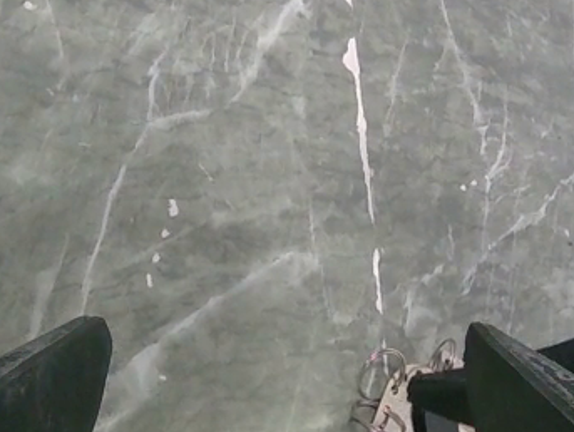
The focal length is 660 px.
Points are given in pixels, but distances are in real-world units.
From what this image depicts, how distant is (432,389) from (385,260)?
0.08 m

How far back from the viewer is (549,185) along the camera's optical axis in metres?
0.41

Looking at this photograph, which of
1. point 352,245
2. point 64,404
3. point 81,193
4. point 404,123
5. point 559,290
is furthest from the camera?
point 559,290

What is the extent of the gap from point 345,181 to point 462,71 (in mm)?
131

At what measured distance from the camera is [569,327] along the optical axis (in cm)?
37.2

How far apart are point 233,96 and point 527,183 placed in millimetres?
201

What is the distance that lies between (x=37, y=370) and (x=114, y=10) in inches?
7.44

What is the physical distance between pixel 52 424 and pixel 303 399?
0.501 ft

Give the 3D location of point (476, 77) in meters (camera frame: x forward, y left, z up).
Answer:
(0.394, -0.114, 0.082)

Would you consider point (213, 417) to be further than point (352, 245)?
No

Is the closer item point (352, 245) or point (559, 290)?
point (352, 245)

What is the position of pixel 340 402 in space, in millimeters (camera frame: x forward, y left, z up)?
(268, -22, -78)

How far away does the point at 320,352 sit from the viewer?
270mm

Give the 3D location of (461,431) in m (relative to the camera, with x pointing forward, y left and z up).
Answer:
(0.299, -0.082, -0.101)

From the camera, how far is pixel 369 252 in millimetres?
302

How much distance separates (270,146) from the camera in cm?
28.8

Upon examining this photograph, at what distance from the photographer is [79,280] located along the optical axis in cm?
22.4

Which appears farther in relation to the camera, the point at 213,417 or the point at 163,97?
the point at 163,97

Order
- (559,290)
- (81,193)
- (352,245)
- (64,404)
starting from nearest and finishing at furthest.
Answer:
(64,404)
(81,193)
(352,245)
(559,290)

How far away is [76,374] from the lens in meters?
0.13

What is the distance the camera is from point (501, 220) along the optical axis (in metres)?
0.37

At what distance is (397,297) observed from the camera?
30.3cm

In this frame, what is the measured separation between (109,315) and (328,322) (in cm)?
9.4
